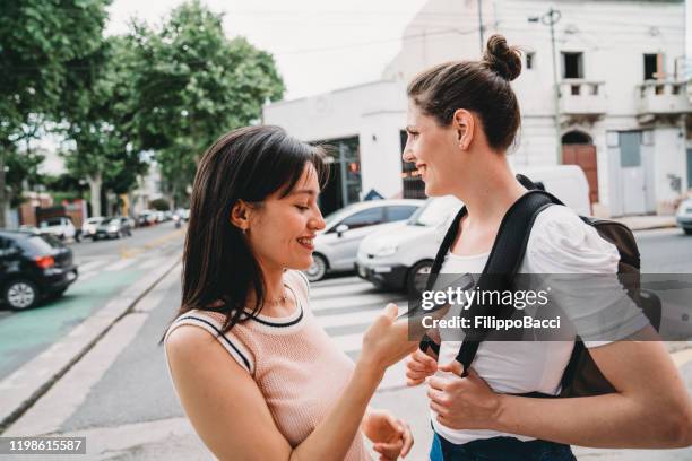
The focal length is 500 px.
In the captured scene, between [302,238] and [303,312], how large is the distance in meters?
0.27

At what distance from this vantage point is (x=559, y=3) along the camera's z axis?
61.6ft

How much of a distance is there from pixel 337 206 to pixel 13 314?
46.2 feet

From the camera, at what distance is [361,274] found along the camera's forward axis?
28.8 feet

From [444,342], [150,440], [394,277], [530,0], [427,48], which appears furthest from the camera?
[427,48]

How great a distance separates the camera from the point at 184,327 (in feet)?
4.14

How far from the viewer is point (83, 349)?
6.49 metres

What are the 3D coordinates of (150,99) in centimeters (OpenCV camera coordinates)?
(-768, -514, 1969)

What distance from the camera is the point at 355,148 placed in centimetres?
2028

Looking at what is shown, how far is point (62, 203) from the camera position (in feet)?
150

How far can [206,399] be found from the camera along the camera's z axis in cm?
121

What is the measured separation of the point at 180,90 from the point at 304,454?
64.7 feet

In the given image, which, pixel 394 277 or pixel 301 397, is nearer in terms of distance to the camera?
pixel 301 397

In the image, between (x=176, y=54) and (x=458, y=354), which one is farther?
(x=176, y=54)

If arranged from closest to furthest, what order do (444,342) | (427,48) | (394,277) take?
1. (444,342)
2. (394,277)
3. (427,48)

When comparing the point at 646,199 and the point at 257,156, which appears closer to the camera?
the point at 257,156

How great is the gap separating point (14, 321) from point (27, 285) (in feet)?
3.67

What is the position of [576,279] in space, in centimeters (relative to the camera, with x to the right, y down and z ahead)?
(49, 11, 107)

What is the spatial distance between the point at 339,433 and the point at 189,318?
48 cm

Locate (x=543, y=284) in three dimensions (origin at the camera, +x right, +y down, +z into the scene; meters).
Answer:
(0.45, 0.12, 1.13)

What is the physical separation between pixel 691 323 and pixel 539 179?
21.1 feet

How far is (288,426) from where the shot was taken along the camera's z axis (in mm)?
1317

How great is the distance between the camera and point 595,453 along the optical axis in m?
3.21
